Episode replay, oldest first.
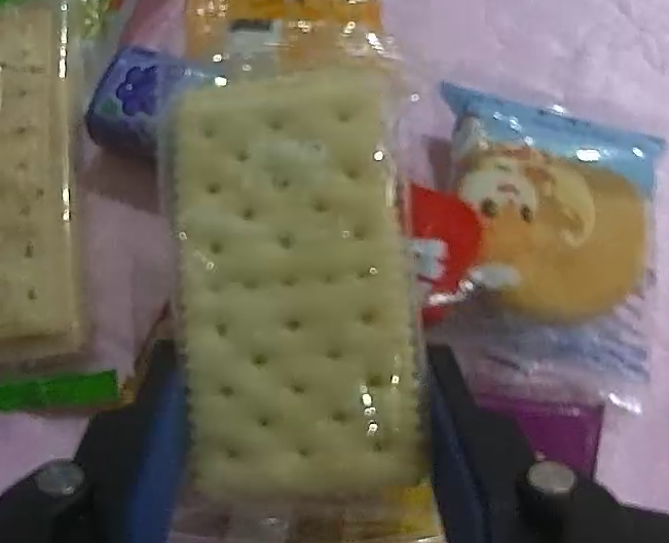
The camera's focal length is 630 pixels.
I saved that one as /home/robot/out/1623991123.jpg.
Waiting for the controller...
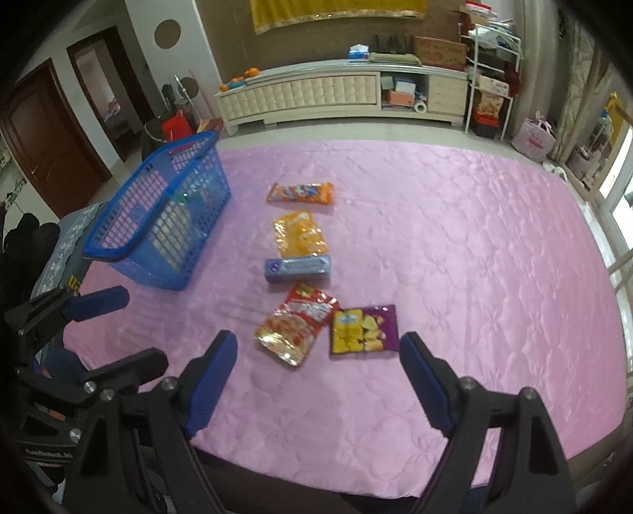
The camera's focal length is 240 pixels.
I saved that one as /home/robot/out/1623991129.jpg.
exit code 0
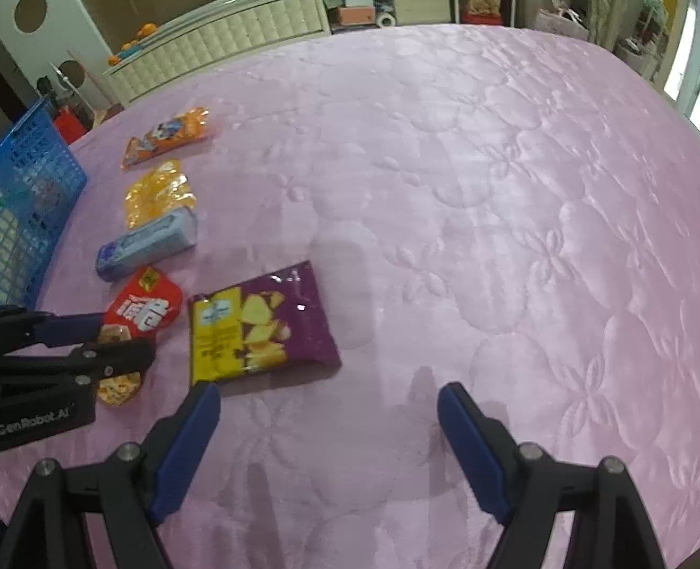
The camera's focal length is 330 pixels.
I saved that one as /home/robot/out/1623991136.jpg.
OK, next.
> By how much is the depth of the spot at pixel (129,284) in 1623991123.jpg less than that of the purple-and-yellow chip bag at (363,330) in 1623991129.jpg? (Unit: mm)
92 mm
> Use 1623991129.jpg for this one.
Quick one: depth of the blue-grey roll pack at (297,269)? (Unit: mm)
284 mm
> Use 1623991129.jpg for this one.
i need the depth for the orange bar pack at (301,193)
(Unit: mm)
353 mm
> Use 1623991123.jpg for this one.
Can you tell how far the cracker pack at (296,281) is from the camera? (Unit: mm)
104 mm
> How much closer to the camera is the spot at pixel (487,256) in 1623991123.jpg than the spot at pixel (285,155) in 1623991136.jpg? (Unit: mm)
89 mm
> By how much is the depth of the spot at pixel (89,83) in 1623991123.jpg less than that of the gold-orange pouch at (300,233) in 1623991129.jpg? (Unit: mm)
171 mm
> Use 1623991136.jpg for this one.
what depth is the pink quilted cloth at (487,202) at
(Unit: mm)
173 mm
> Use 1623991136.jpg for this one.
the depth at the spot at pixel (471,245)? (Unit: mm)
162 mm
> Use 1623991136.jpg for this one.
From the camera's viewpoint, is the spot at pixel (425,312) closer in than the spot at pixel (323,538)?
no
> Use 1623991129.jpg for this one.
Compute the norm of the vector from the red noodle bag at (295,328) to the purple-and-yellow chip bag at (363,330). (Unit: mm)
74 mm
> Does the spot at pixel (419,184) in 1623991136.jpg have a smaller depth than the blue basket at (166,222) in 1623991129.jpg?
yes
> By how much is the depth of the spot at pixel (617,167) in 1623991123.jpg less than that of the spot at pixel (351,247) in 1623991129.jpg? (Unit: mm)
168 mm
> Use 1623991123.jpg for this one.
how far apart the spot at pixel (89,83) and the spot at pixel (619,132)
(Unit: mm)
145 mm
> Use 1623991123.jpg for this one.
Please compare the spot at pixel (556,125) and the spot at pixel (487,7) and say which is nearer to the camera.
the spot at pixel (556,125)
